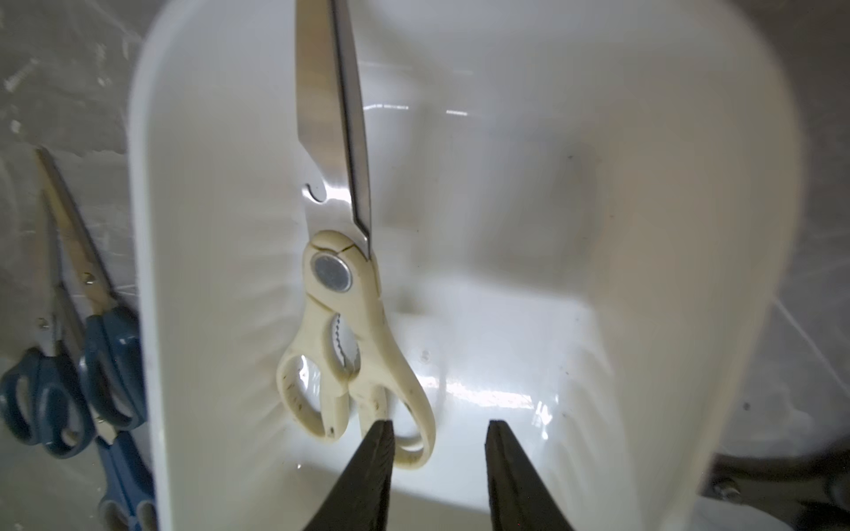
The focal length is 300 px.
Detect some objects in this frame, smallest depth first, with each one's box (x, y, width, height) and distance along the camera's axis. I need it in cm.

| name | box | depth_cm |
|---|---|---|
| blue-handled scissors | [36, 148, 111, 283] | 18.9 |
| blue-handled scissors | [55, 286, 103, 245] | 21.4 |

